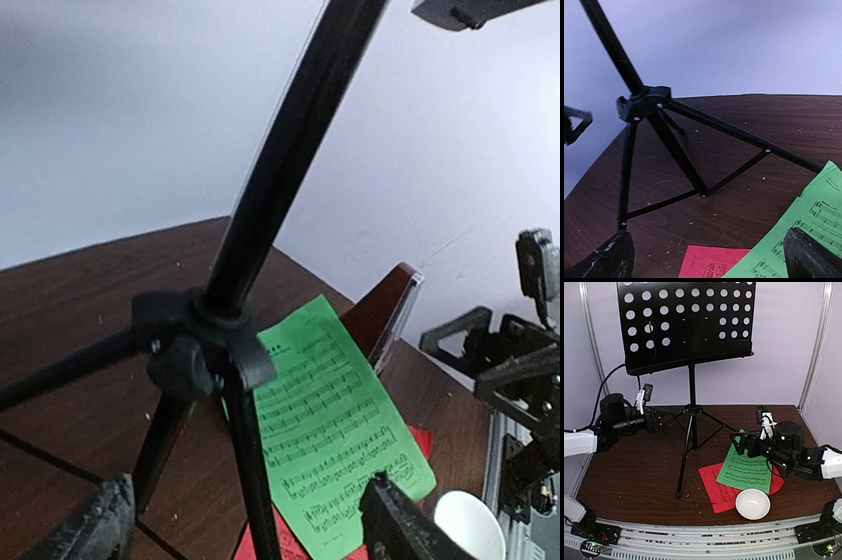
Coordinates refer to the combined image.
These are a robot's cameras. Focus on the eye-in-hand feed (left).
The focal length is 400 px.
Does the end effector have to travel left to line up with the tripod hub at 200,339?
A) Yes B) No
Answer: A
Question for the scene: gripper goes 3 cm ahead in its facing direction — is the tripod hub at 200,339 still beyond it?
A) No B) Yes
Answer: B
